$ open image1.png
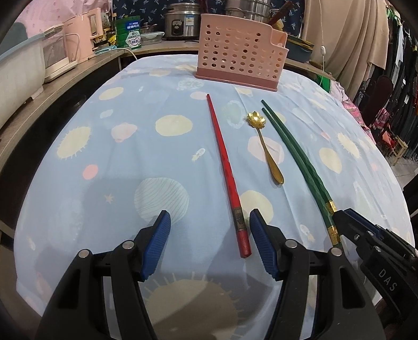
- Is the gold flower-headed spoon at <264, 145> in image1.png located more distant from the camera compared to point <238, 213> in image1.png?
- Yes.
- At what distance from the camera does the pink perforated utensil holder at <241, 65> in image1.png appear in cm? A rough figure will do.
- The estimated depth of the pink perforated utensil holder at <241, 65> in image1.png from the camera is 28 cm.
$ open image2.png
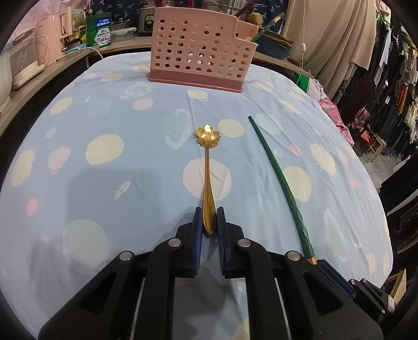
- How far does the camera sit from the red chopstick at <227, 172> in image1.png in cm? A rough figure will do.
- The red chopstick at <227, 172> in image1.png appears at a camera distance of 15 cm.
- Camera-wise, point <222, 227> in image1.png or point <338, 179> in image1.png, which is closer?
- Looking at point <222, 227> in image1.png and point <338, 179> in image1.png, what sits nearer the lens is point <222, 227> in image1.png.
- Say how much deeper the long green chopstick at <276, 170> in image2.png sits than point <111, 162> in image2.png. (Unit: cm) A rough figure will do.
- The camera's distance to the long green chopstick at <276, 170> in image2.png is greater than its distance to point <111, 162> in image2.png by 3 cm.
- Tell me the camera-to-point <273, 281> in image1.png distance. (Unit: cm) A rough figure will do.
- Relative to the camera, point <273, 281> in image1.png sits at a depth of 9 cm.
